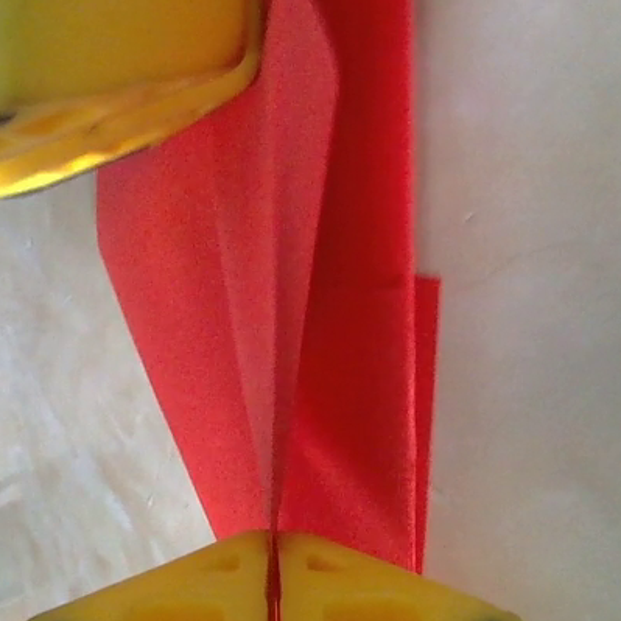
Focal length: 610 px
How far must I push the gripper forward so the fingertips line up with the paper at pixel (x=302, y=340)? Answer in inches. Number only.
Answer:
0.9
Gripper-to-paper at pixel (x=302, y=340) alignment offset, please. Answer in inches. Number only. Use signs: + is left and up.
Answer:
-0.2, 1.0
